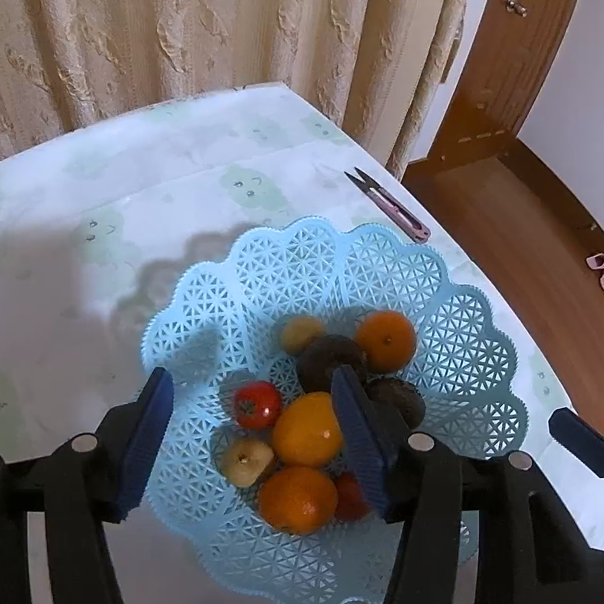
estimated width of the red tomato located at (257,400): 1.0 in
